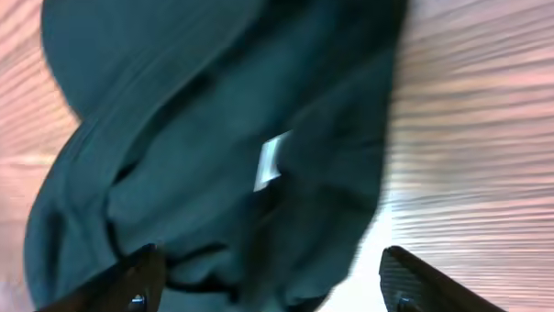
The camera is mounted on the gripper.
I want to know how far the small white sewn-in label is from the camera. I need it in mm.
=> Roughly 195 millimetres from the viewpoint.
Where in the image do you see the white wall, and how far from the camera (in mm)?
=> I don't see the white wall anywhere in the frame.
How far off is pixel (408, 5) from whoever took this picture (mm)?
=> 147 millimetres or so.
